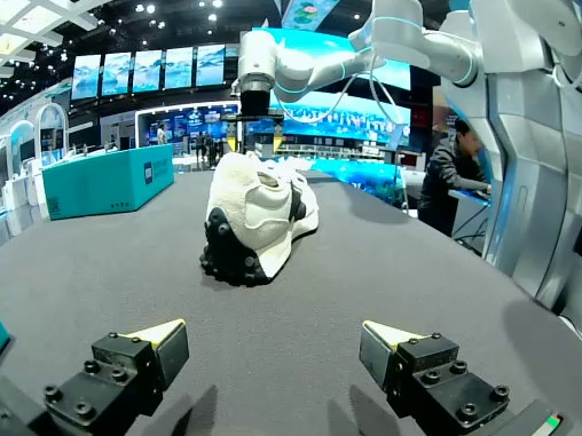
Pick the farther one: the spot at (x=353, y=234) or the spot at (x=119, y=283).
spot at (x=353, y=234)
How far away does the shoe at pixel (x=257, y=215) sit from the point where this was shot in cm? Round it.
23
Where along the depth axis is the spot at (x=469, y=339), counting from the camera in cm? Round it.
15
